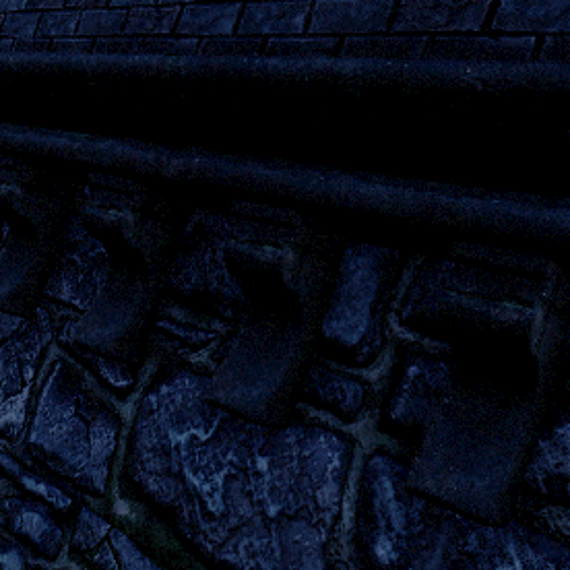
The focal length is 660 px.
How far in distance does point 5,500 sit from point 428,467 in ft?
8.85

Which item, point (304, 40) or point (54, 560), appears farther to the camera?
point (54, 560)

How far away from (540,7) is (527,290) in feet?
2.79

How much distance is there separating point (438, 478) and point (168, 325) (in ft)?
5.62

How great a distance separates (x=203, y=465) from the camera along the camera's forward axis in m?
2.99

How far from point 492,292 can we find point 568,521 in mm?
787

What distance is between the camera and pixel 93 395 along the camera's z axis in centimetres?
357

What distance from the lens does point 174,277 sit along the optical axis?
342 cm

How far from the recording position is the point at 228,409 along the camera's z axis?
2.72 m

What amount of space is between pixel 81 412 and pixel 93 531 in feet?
2.05

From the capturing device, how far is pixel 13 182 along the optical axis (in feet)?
12.6

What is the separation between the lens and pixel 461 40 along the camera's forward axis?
210 centimetres

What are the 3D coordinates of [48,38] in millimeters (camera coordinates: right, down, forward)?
(-1191, -1263, 3694)

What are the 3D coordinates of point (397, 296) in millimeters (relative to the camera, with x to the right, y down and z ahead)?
(462, 53, 2589)

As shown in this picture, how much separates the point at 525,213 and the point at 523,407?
2.07 feet

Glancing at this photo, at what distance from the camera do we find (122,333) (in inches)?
130

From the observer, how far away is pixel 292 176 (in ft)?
8.17

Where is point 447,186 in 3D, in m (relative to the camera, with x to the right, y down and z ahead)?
(0.53, -0.31, 2.10)

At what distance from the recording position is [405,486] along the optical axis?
7.08ft
